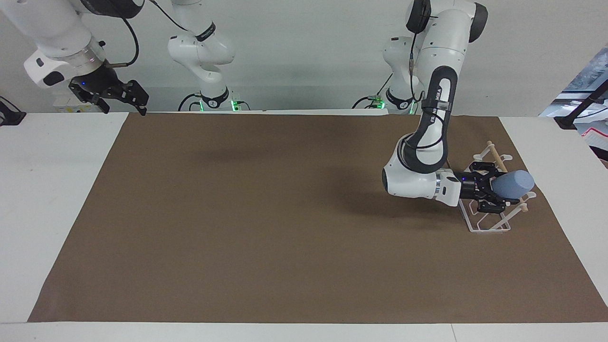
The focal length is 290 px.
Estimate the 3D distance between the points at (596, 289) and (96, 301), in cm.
142.6
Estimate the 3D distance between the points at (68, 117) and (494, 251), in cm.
166.4
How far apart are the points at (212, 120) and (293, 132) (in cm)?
34.4
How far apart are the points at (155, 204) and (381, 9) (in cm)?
140.3
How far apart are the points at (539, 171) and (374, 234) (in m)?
0.716
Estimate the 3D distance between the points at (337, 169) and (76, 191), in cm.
91.0
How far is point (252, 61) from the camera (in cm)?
172.7
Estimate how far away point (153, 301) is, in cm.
80.7
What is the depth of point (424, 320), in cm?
78.8
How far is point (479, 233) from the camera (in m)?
0.941
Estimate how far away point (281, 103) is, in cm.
200.0
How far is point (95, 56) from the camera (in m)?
0.556
